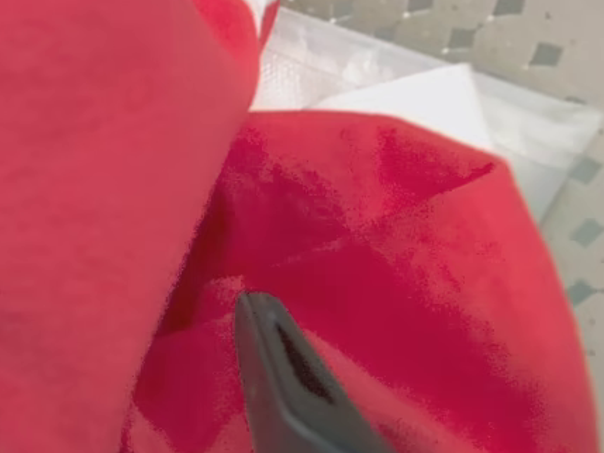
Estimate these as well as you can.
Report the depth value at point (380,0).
18.1 cm.
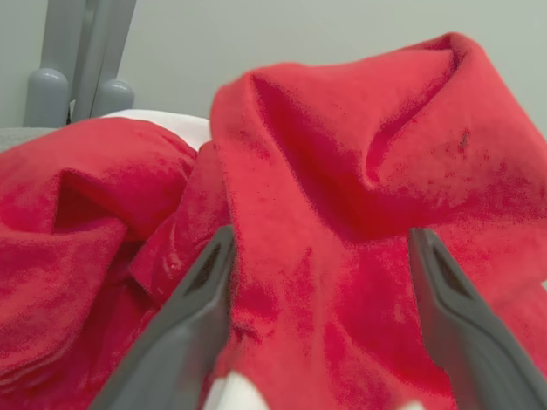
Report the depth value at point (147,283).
15.2 cm.
